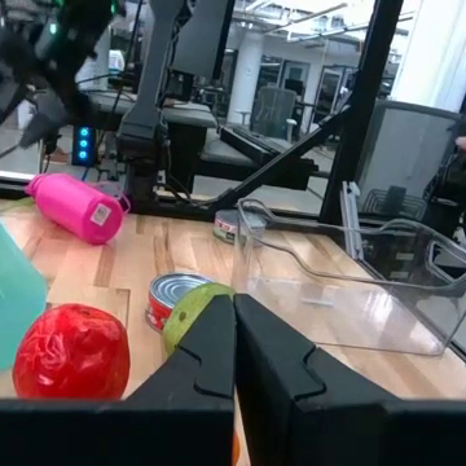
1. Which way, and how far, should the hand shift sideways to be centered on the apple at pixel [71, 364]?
Just about 3.5 inches to the left.
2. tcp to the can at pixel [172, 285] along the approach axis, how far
Close to 12.0 inches.
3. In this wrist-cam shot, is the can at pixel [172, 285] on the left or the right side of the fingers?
Left.
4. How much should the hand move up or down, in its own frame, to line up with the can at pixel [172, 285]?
Move 5.7 inches down.
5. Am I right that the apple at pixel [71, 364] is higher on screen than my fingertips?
No.
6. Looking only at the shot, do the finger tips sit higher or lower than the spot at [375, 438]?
The finger tips are higher in the shot.
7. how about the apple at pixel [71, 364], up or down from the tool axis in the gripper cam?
Camera frame says down.
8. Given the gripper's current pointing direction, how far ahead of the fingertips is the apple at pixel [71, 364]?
The apple at pixel [71, 364] is 5.0 inches ahead.
